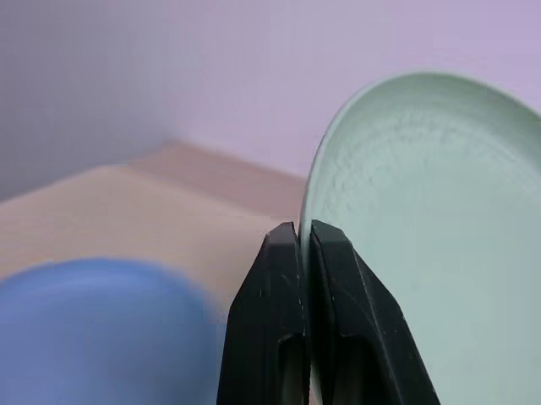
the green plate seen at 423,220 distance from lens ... 5.5in.
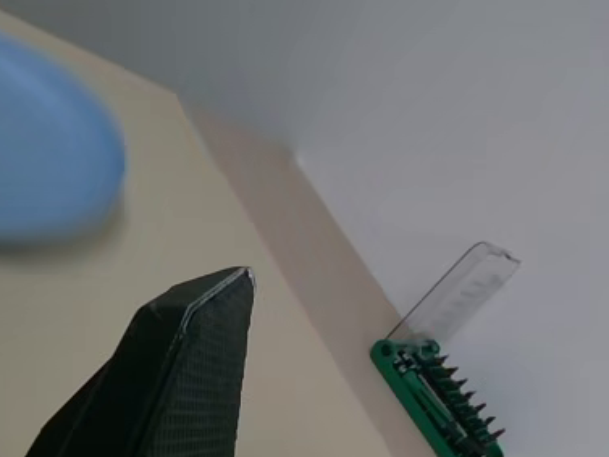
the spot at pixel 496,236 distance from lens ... 27.0in.
